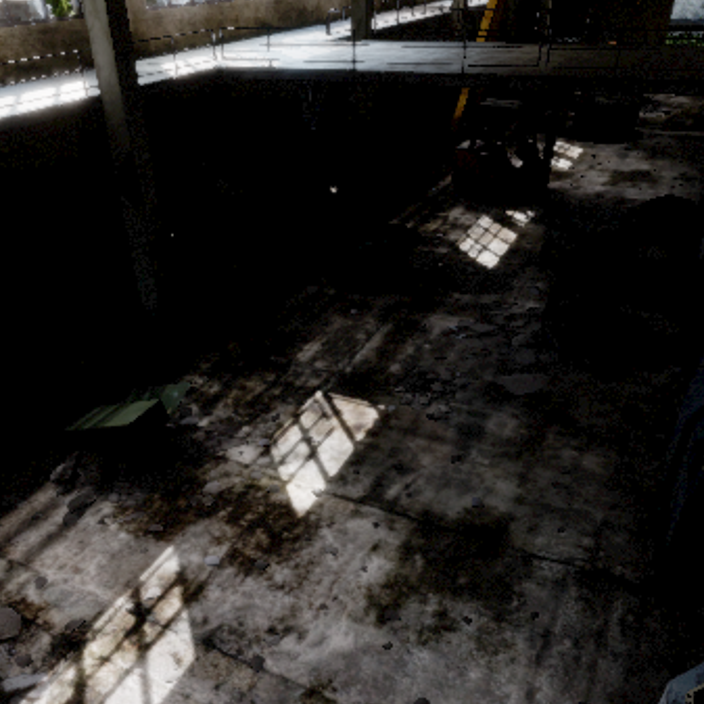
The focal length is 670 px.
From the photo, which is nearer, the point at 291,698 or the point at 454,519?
the point at 291,698

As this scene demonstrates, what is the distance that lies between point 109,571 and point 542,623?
16.1 ft

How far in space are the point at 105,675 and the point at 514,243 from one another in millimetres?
13908

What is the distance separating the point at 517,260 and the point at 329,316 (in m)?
5.17

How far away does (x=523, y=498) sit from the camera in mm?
8673

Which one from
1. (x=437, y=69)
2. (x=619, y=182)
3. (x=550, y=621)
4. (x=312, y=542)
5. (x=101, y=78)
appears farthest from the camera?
(x=619, y=182)

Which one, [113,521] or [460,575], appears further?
[113,521]

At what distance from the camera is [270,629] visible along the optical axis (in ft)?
22.1

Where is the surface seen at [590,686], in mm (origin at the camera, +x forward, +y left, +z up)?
(6221, -2293, -3247)

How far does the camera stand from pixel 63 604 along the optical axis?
6990mm

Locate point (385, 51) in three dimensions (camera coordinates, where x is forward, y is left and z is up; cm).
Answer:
(1623, -69, 662)

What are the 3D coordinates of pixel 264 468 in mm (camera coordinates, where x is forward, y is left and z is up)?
(9187, 1245, -1683)

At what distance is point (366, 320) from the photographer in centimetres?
1337

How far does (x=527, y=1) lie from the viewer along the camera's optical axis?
4442 cm

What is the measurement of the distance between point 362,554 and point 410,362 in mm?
4759

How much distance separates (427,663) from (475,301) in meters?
8.87

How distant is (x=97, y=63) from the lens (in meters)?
11.4

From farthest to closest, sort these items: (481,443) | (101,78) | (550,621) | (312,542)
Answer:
(101,78), (481,443), (312,542), (550,621)

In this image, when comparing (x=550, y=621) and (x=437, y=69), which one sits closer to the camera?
(x=550, y=621)

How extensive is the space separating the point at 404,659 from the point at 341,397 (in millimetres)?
5022

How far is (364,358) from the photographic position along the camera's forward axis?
12.0m

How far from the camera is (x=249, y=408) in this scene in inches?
416

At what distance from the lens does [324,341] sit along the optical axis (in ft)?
41.3
